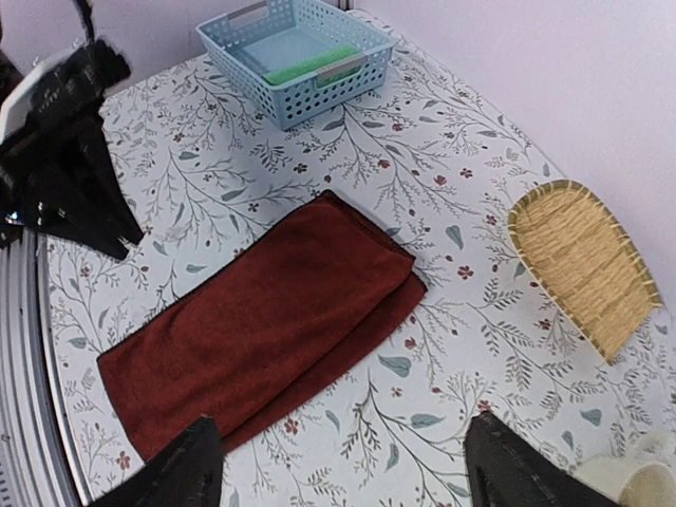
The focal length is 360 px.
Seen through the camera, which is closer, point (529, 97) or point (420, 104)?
point (529, 97)

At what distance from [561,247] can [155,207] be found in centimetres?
50.7

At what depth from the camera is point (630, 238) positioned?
0.346m

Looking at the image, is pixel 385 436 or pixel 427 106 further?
pixel 427 106

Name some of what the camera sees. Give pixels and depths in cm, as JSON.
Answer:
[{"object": "green towel", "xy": [312, 66], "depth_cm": 45.3}]

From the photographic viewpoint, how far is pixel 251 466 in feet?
0.925

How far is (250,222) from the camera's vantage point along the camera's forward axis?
40.8 centimetres

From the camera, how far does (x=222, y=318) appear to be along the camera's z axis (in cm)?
34.2

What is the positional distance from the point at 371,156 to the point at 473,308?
0.749 feet

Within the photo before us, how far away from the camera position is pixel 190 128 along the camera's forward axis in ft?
1.615

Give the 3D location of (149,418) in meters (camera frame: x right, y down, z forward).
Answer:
(-0.185, 0.163, 0.291)

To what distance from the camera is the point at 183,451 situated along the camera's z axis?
0.072 meters

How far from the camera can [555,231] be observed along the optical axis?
1.254 feet

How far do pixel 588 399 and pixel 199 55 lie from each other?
883 mm

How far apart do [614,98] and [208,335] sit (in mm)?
520

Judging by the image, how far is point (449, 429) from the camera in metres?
0.295

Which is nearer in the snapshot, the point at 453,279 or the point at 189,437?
the point at 189,437

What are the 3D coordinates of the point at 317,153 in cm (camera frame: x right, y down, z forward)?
(-2.9, -12.6, 45.6)
